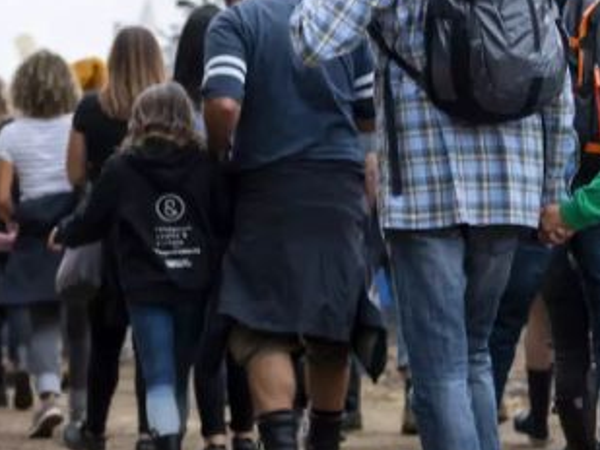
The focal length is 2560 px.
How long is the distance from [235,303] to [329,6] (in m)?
2.24

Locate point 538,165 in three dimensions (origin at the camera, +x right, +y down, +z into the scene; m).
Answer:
(0.61, -0.15, 6.60)

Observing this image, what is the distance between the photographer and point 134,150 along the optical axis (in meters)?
8.73

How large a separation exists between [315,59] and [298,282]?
205 cm

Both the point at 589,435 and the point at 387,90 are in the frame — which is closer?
the point at 387,90

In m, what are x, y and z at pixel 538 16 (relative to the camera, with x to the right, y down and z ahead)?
(0.59, -0.52, 6.39)

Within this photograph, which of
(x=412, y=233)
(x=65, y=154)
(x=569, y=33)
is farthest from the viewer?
(x=65, y=154)

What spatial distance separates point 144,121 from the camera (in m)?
8.67

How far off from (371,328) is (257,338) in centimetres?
38

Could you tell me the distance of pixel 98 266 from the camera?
31.5ft

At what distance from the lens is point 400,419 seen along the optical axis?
12.2 m

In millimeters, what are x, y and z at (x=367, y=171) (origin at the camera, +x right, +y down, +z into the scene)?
(221, -175, 8422)

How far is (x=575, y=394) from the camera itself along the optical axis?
862cm

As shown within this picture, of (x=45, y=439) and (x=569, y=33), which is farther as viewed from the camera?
(x=45, y=439)

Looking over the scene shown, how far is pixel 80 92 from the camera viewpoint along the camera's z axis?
40.8 feet

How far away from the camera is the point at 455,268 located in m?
6.53

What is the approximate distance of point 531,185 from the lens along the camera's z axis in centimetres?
657

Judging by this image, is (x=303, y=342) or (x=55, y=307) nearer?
(x=303, y=342)

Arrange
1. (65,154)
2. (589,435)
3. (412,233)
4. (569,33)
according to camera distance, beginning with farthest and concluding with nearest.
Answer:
1. (65,154)
2. (589,435)
3. (569,33)
4. (412,233)

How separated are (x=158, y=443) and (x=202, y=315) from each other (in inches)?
25.1

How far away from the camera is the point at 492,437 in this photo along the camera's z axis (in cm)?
687

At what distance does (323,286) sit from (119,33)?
5.39 ft

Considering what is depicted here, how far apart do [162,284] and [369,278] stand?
2.35 feet
